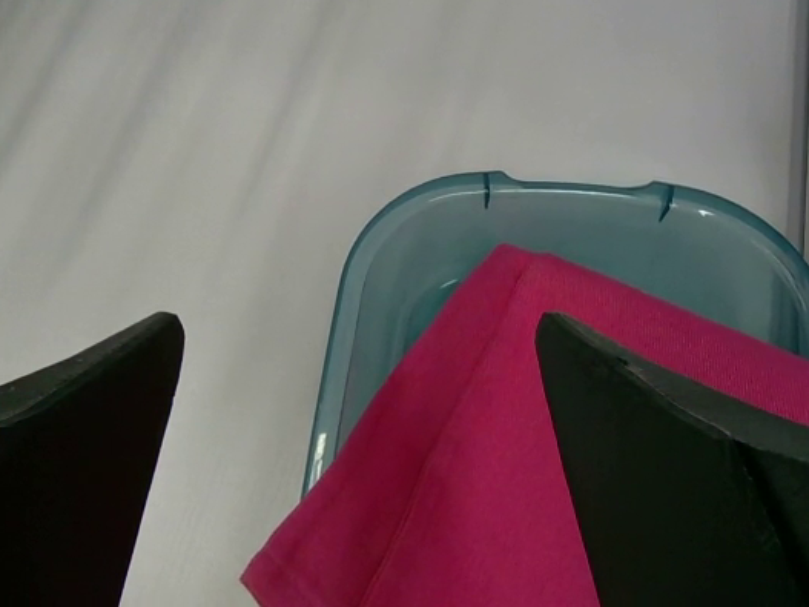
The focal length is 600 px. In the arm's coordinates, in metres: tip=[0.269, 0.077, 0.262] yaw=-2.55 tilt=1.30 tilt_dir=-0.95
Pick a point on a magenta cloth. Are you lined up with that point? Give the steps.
Magenta cloth: pixel (439, 507)
Spot straight below the gripper: (404, 427)
Error right in the picture ≈ 0.017 m
Error up in the picture ≈ -0.041 m
Picture right, in the arm's axes = (cos(yaw), sin(yaw)) = (cos(-2.55), sin(-2.55)) = (-0.830, -0.558)
Picture up, in the arm's axes = (-sin(yaw), cos(yaw)) = (0.558, -0.830)
Move = error right * picture right + error up * picture up = 0.017 * (-0.830, -0.558) + (-0.041) * (0.558, -0.830) = (-0.037, 0.025) m
Target = tip + move = (0.269, 0.077) + (-0.037, 0.025) = (0.232, 0.102) m
Distance to move = sqrt((-0.037)^2 + 0.025^2) = 0.045 m
Lined up (within 0.02 m)? 0.045 >= 0.02, so no
